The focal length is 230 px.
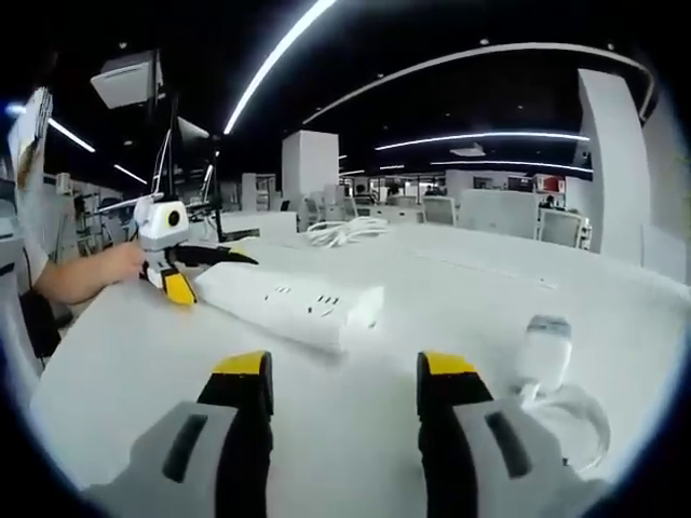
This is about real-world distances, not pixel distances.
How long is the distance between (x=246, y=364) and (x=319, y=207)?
4.42 meters

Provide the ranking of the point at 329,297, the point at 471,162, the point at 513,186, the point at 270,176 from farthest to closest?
the point at 270,176 → the point at 471,162 → the point at 513,186 → the point at 329,297

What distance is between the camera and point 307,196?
4489mm

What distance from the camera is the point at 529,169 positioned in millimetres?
3369

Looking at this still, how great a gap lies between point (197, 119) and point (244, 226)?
3326mm

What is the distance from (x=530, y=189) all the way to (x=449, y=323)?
15.643 feet

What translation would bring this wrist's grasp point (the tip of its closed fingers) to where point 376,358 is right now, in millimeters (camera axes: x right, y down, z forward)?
(11, 16, 20)

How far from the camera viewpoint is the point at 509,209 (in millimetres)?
907

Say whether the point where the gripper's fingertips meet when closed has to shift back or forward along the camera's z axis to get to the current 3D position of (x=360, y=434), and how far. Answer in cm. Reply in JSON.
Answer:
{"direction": "back", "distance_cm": 4.1}

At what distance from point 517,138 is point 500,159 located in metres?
0.65

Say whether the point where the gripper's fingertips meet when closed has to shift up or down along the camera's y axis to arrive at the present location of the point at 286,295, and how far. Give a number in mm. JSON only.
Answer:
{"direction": "up", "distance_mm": 23}

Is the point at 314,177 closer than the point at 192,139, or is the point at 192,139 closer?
the point at 192,139

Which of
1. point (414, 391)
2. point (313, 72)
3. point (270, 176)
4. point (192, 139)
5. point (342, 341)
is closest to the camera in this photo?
point (414, 391)

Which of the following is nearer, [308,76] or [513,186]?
[308,76]

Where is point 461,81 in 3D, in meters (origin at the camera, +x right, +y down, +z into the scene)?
(1.674, -2.511, 2.199)

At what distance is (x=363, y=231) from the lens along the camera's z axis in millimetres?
578

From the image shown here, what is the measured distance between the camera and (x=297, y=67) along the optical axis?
2.34 meters

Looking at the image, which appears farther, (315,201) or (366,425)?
(315,201)

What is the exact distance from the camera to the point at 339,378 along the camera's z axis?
12.9cm

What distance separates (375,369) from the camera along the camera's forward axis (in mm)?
136

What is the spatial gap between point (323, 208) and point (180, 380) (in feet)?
14.27

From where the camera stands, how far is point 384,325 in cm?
19.2

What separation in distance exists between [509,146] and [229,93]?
541.3 centimetres

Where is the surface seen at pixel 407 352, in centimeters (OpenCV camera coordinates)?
(4.6, 7.0, 15.2)

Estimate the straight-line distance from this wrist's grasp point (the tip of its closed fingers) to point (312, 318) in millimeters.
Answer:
49

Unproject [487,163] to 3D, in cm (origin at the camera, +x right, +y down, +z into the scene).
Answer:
(305.1, -199.7, 386.7)

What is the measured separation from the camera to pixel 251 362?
0.305 feet
